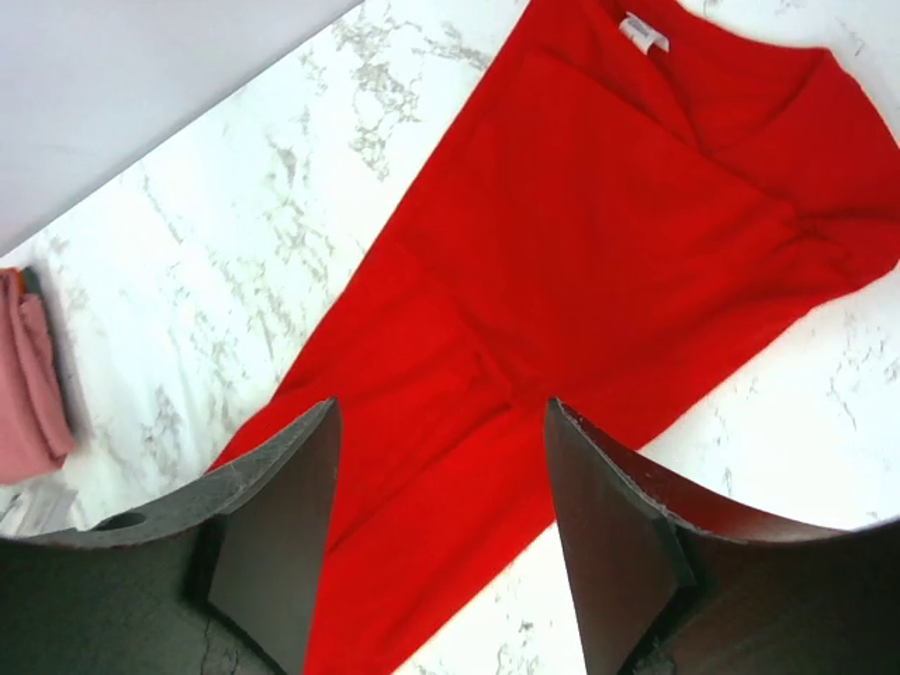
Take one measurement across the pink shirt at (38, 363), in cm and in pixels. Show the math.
Actual size ~ 21.7 cm
Edges: (38, 284), (38, 474)
Size in pixels = 474 - 284 = 190 px
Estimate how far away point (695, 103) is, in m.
0.32
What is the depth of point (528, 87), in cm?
35.6
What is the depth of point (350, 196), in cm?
42.9
